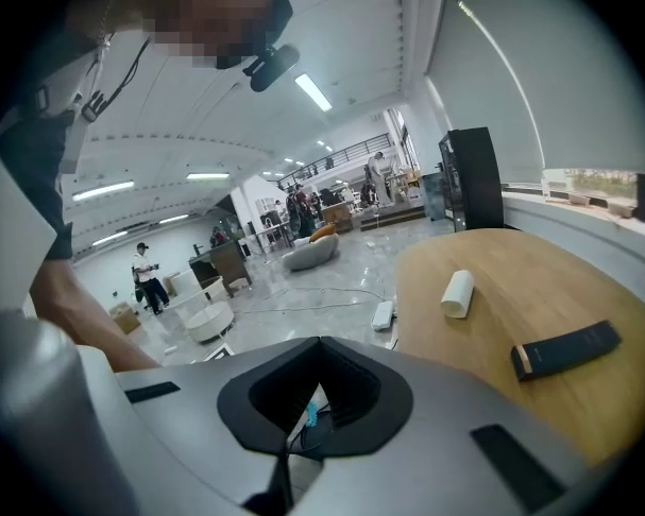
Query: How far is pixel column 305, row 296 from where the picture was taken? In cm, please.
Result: 142.3 centimetres
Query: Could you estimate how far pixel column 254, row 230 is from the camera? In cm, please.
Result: 500.2 centimetres
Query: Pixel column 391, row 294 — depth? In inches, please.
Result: 40.7 inches
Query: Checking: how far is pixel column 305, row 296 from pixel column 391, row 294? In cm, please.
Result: 74.3 centimetres
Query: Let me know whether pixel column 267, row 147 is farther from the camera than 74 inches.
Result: Yes
